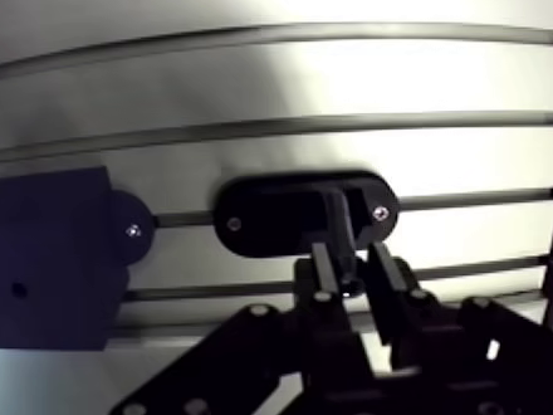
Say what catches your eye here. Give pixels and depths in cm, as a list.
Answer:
- black oval holder (274,214): 26.1 cm
- dark block (35,277): 20.7 cm

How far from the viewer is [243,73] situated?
0.243 m

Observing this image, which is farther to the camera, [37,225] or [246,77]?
[246,77]

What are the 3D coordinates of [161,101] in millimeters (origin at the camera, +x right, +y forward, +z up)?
(-61, 247, 57)

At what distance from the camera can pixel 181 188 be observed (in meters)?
0.267

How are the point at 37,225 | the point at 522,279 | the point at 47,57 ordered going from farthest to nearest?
the point at 522,279 → the point at 47,57 → the point at 37,225

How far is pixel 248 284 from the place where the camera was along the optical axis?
30.0 centimetres

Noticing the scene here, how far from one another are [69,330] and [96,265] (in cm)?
3.5

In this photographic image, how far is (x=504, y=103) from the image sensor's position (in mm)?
254

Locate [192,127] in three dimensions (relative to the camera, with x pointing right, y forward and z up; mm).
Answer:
(-46, 261, 44)

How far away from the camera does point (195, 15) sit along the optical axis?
9.05 inches

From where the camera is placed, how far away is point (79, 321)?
8.53 inches

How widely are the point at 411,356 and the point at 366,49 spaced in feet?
0.565

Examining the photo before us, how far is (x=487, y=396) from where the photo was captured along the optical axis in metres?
0.085

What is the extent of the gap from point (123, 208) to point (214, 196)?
0.052 meters

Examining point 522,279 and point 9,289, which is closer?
point 9,289

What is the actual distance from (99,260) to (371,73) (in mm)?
172

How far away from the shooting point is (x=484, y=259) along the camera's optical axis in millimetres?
295
